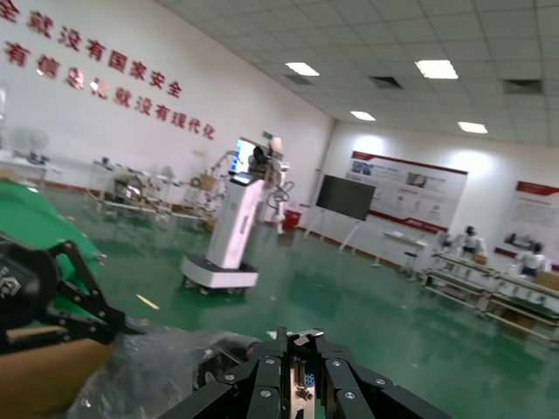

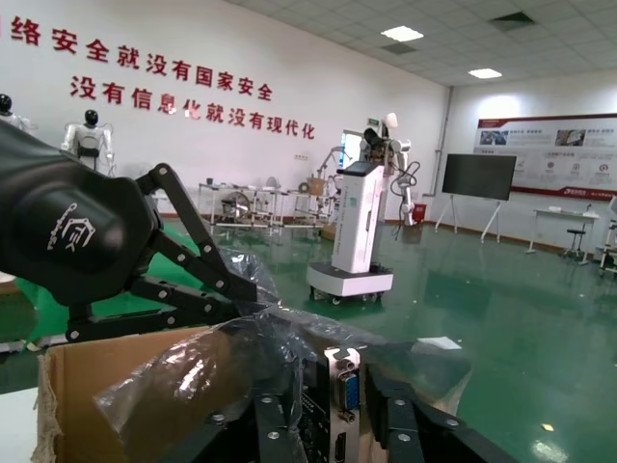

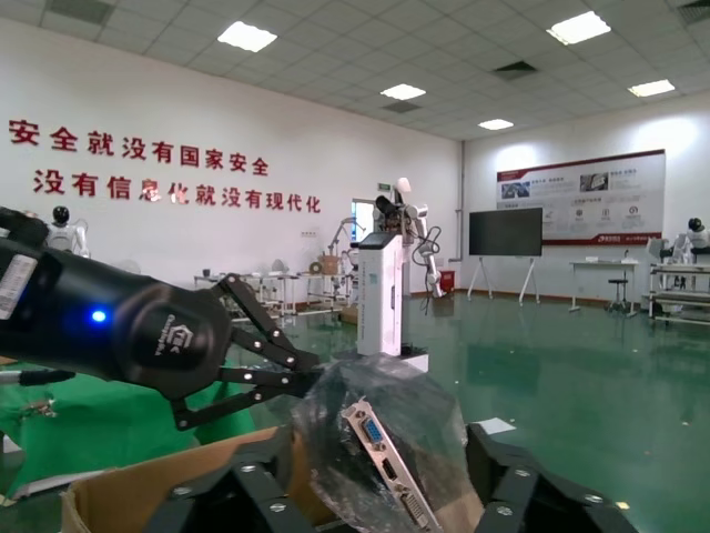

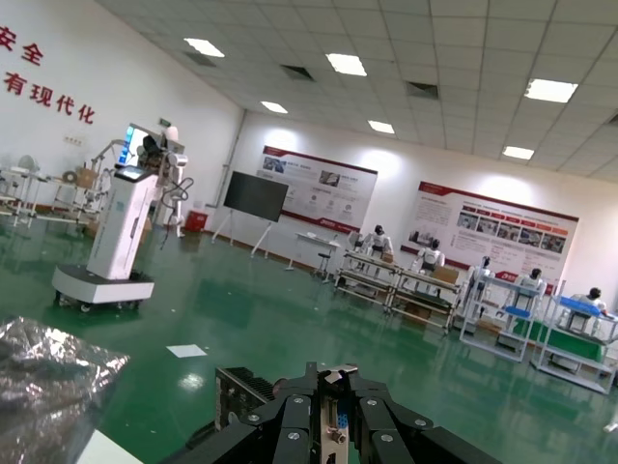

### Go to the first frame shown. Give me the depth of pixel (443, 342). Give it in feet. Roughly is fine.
approx. 13 feet

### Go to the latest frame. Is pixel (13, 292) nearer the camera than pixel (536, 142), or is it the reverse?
pixel (13, 292)

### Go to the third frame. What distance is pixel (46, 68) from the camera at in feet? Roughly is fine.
approx. 16 feet

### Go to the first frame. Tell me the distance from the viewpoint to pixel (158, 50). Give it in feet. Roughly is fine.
approx. 19 feet

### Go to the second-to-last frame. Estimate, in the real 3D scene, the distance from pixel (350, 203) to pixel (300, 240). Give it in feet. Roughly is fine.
approx. 4 feet

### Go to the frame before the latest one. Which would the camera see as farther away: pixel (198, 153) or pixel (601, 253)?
pixel (601, 253)

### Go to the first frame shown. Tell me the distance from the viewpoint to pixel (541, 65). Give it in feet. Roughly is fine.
approx. 14 feet

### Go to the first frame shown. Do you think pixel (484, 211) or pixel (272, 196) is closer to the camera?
pixel (272, 196)

